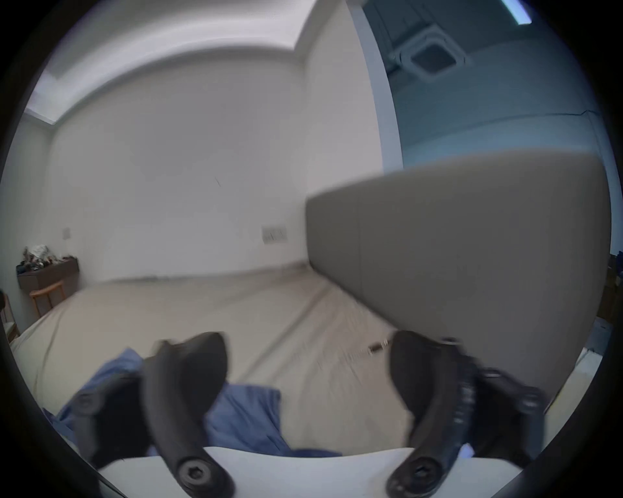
Depth comparison of pixel (417, 125) and pixel (339, 302): the farther is pixel (417, 125).
The vector from pixel (439, 300) to pixel (324, 289) has a length of 63.4 cm.
Pixel (439, 300) appears at a camera distance of 37.5 cm.
